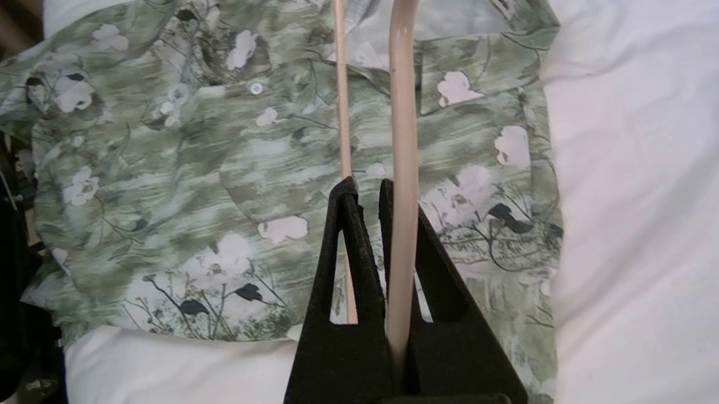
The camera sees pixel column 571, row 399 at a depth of 28 centimetres.
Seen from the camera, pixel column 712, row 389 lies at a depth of 27 centimetres.
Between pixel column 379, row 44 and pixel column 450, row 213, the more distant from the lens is pixel column 379, row 44.
